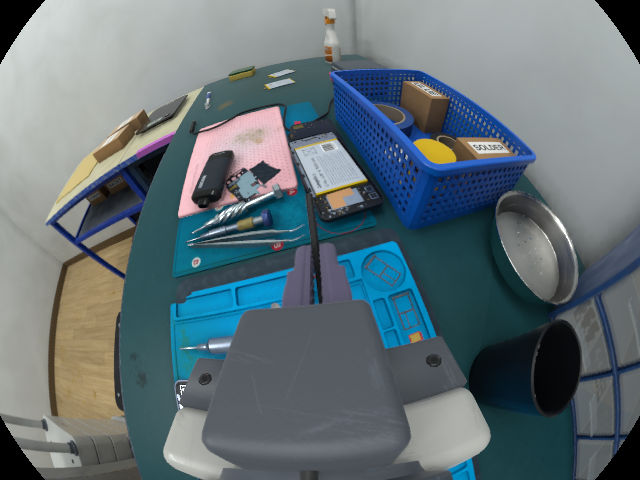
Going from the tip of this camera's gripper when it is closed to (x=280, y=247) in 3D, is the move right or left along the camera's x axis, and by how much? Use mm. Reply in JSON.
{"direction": "left", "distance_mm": 38}

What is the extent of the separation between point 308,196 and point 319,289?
0.238ft

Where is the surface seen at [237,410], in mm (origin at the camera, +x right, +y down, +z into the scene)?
(-13, 26, 25)

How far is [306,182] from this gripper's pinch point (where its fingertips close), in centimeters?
11.4

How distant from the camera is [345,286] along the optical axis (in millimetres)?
109

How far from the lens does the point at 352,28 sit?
0.647 metres

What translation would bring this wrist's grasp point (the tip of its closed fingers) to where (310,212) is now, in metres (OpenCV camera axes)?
(-0.005, -0.032, 0.001)

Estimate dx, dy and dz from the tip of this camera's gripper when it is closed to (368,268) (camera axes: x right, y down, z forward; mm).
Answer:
(48, 16, 35)

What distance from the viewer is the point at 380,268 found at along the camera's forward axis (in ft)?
0.666

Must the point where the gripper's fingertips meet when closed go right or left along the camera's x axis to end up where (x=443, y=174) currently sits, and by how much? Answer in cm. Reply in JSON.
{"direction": "right", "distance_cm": 10.1}

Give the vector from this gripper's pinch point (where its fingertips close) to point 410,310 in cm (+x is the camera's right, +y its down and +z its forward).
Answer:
(8.3, 5.2, 0.9)

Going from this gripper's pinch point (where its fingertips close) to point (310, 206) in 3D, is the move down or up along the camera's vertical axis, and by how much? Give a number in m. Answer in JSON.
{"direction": "up", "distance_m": 0.037}

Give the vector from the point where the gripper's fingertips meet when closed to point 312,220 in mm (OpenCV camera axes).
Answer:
(-3, -26, 1)

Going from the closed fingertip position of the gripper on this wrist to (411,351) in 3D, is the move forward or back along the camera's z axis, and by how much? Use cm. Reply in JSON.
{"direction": "back", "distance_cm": 11.3}

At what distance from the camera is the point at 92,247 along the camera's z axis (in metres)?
1.188

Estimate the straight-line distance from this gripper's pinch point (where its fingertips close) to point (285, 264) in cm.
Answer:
6.0

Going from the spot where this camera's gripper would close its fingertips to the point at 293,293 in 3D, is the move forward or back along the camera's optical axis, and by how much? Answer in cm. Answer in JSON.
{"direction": "back", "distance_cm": 6.1}

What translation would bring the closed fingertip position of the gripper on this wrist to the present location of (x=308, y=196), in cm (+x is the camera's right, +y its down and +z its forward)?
(-0.6, -4.5, 0.3)
